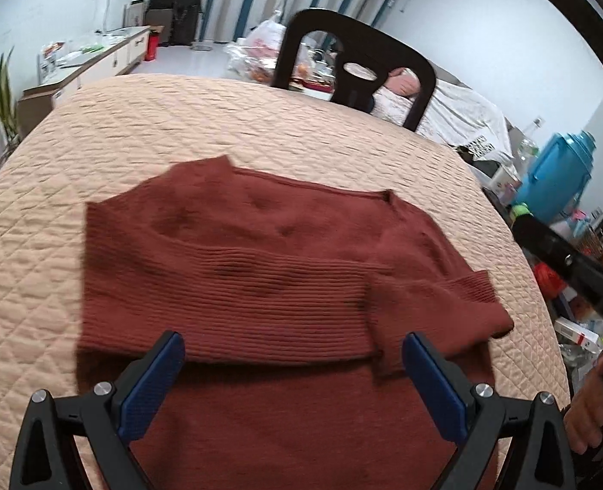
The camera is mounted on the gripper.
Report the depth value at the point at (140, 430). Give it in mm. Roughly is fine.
57 mm.
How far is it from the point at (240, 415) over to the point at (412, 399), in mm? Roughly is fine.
124 mm.
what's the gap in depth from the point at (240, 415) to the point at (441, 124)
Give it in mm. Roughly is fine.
1701 mm.
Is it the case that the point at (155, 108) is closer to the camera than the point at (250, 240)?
No.
